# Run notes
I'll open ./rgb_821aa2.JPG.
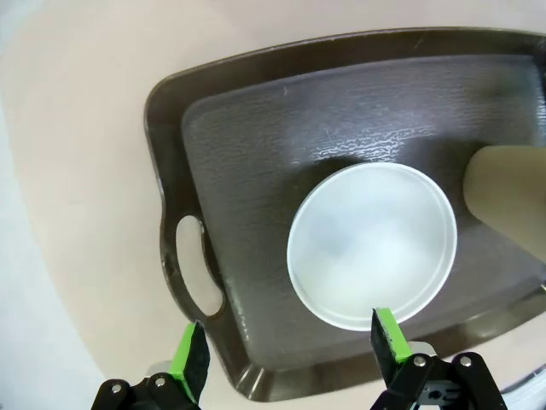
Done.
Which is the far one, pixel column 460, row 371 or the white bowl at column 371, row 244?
the white bowl at column 371, row 244
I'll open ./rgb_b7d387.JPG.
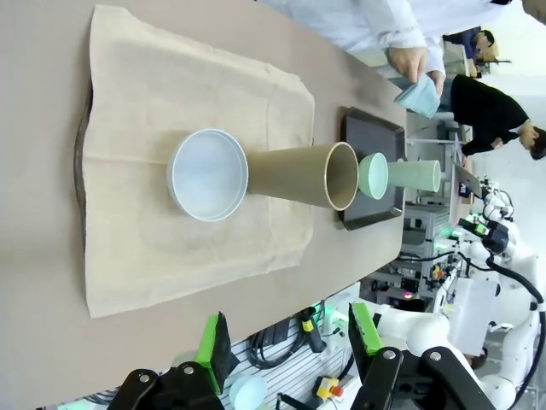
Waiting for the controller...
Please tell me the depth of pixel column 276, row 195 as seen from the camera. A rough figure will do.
44 cm
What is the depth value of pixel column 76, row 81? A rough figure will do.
28 cm
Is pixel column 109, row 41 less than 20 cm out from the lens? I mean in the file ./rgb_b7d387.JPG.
no
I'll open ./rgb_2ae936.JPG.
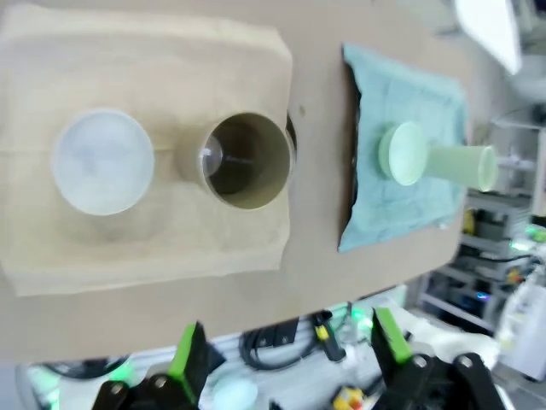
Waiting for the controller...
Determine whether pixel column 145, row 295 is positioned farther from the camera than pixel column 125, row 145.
yes
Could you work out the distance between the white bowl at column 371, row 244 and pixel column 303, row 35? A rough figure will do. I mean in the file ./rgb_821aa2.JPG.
16 cm
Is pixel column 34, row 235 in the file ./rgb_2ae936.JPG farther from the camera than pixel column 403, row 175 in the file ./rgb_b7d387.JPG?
no
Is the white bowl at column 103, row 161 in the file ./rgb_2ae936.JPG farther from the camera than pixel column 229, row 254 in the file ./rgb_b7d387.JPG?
no
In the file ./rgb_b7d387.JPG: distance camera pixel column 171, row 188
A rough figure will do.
35 cm
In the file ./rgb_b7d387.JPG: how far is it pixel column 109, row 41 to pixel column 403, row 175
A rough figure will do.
70 cm
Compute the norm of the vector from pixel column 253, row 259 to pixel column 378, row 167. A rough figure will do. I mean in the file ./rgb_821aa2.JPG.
12 cm
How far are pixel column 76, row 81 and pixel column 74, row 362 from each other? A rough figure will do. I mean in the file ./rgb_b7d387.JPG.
35 cm
